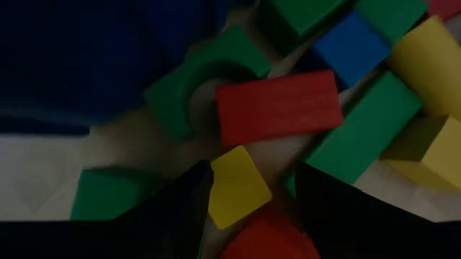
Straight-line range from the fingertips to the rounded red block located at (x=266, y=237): 4cm.
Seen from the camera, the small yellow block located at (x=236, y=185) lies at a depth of 10cm.
